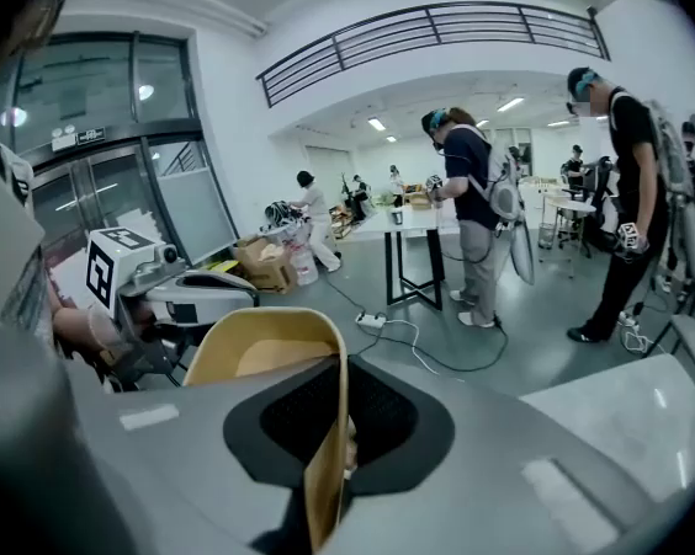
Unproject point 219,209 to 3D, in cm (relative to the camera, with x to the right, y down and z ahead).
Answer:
(-193.0, -100.1, 238.0)

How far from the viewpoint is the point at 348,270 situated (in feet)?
8.16

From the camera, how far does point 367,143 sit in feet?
16.75

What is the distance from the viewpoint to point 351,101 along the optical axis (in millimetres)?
2180

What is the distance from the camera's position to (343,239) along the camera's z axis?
3.97 m

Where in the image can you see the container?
(258, 357)

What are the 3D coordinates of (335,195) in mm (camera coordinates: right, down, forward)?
(-342, -2398, 5093)

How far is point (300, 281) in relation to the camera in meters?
2.40

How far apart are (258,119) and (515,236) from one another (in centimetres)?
382.2

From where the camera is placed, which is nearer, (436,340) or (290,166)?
(436,340)

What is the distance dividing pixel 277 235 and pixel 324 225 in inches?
26.22

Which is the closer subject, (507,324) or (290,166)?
(507,324)

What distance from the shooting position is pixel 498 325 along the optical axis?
105.9 centimetres

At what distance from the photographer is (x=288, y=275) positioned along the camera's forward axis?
2.32m

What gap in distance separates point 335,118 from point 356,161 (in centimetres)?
250.7

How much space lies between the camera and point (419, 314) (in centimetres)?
142.5

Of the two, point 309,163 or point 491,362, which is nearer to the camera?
point 491,362

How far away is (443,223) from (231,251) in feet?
9.20
